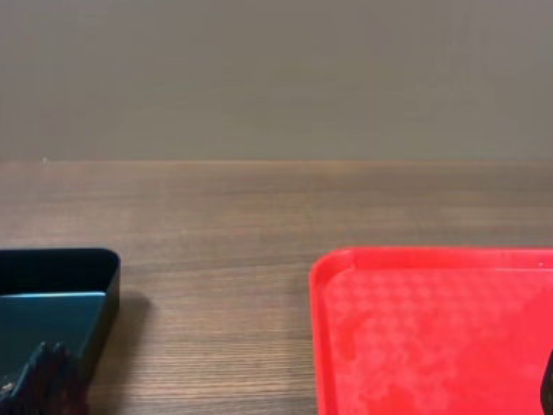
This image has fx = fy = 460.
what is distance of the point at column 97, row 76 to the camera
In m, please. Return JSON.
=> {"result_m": 0.562}
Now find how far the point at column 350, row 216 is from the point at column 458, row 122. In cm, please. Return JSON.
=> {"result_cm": 23.1}
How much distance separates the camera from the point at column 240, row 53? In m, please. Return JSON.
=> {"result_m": 0.551}
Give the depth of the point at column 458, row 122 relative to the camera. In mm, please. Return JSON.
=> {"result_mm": 599}
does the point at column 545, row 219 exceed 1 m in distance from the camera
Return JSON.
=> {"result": false}
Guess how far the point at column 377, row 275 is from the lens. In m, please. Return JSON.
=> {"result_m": 0.395}
